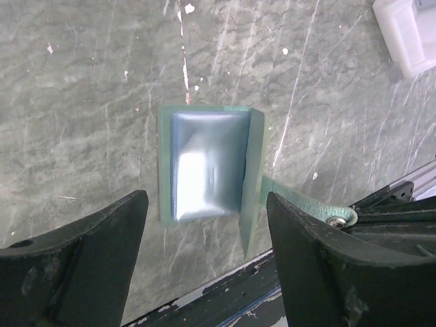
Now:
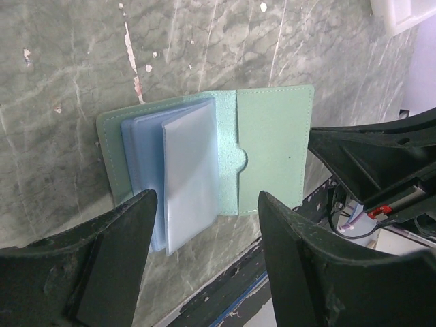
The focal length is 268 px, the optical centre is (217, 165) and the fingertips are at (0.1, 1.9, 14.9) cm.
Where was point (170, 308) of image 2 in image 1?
[195, 286]
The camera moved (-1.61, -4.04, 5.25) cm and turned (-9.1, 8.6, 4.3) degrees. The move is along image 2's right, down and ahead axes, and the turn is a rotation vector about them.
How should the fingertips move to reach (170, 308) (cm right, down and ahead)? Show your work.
Match in image 1: (195, 286)
Lens distortion: small
Corrected for the turn = (195, 286) rotated by (9.1, -8.6, -4.3) degrees = (163, 242)
Shift in y = 242 - 308 = -66 px
Pixels from centre = 242 - 165 = 77 px
Depth = (focal length * move down - pixels from centre * move ahead) / shift = (268 * (-4.04) - 77 * 5.25) / (-66) = (-1082.72 - 404.25) / (-66) = -1486.97 / (-66) = 22.5 cm
Right of the camera: about -3.9 cm
Down from the camera: about 12.2 cm
From the fingertips = (right, down, depth) - fingertips = (-3.9, 12.2, 22.5) - (0.1, 1.9, 14.9) = (-4.0, 10.3, 7.6) cm
Between the fingers? no
